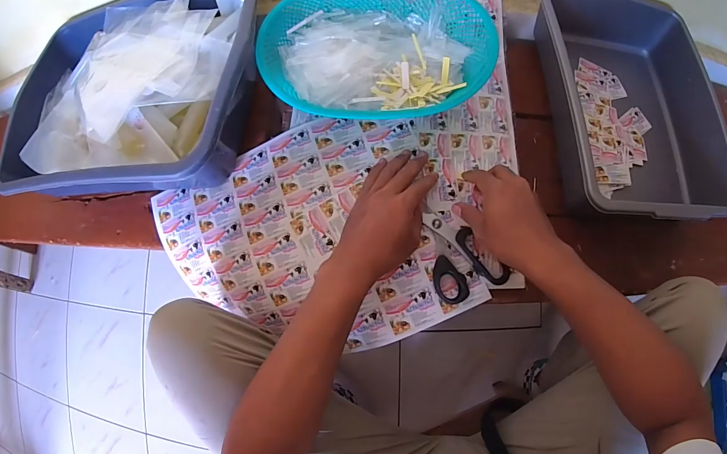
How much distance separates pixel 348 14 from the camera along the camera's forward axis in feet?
1.669

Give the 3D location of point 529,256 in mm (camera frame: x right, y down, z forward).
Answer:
(162, 29, 348)

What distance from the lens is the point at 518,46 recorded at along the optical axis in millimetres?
557

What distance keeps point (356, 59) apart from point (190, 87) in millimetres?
232

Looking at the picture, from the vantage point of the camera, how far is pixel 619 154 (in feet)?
1.576

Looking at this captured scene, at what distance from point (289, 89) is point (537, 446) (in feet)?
1.846

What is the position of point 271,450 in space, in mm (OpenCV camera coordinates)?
(-87, 204, 299)

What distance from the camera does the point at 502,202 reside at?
0.377m

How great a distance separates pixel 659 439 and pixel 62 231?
0.924 metres

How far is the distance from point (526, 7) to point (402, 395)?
0.777 meters

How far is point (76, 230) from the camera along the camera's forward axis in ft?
1.785

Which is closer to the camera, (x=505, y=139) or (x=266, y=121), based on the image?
(x=505, y=139)

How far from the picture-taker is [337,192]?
0.504 metres

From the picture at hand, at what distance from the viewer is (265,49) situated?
46.3 centimetres

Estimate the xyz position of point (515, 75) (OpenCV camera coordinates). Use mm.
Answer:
(240, -243, 539)

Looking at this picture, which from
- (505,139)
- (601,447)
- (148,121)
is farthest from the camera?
(505,139)

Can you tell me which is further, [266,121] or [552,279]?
[266,121]

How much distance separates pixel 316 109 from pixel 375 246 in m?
0.205

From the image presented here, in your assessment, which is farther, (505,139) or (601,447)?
(505,139)

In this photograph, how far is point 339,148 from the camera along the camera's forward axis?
0.522 meters

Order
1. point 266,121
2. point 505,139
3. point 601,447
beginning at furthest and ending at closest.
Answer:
point 266,121
point 505,139
point 601,447

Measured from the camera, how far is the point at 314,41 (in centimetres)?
47.9

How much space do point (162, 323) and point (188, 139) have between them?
24.4 cm
